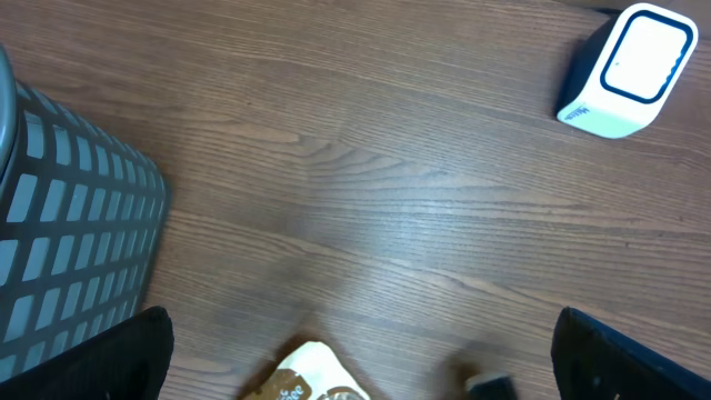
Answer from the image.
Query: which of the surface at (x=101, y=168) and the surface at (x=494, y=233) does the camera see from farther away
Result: The surface at (x=494, y=233)
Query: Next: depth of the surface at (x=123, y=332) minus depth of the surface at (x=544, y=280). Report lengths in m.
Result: Around -0.367 m
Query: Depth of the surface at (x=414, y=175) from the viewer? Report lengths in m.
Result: Around 0.446 m
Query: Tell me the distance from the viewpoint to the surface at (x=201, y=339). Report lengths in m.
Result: Around 0.422 m
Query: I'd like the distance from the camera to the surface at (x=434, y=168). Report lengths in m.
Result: Around 0.447 m
